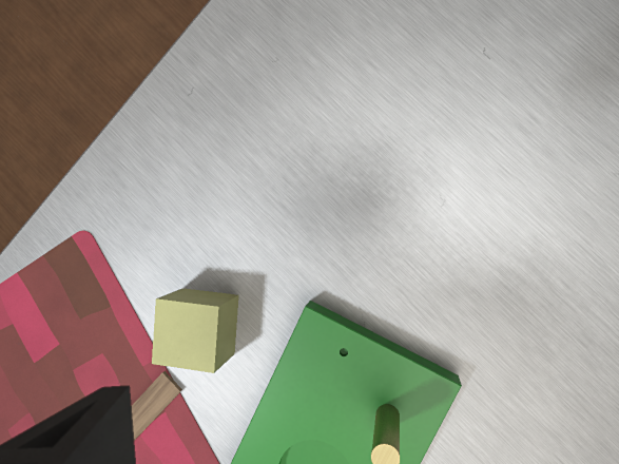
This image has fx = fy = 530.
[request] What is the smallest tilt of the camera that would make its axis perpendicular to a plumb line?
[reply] 80 degrees
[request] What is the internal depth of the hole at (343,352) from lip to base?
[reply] 0.4 cm
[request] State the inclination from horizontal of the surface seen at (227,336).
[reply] 90 degrees
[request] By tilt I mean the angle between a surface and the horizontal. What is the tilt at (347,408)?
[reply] 0 degrees
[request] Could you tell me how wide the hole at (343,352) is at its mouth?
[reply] 0.5 cm
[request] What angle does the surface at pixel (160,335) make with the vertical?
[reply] 90 degrees
